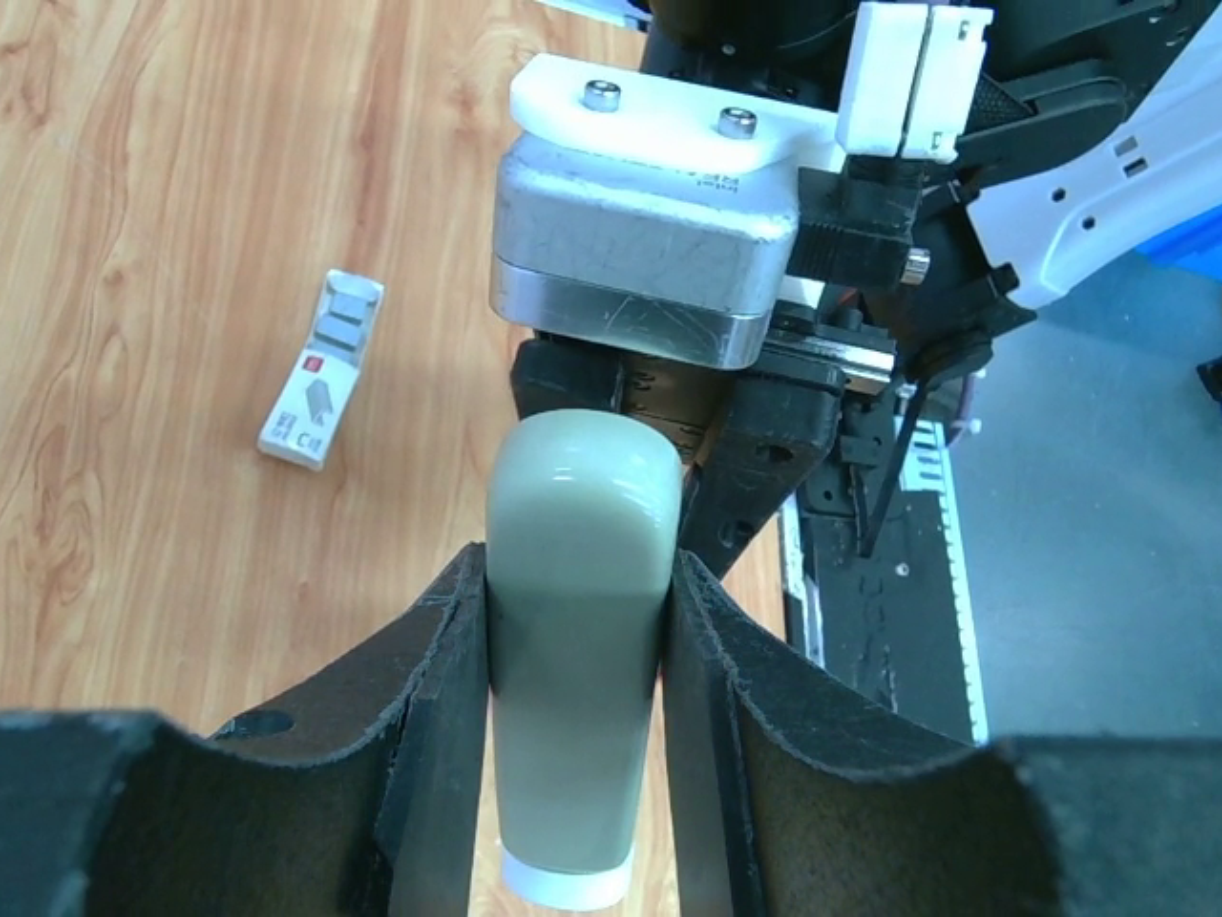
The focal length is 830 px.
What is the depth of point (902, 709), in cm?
47.0
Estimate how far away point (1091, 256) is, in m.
0.369
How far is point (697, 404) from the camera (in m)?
0.190
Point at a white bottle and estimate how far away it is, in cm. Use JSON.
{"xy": [585, 491], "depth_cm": 11.4}
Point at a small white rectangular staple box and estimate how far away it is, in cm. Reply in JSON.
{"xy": [304, 421], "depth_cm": 39.5}
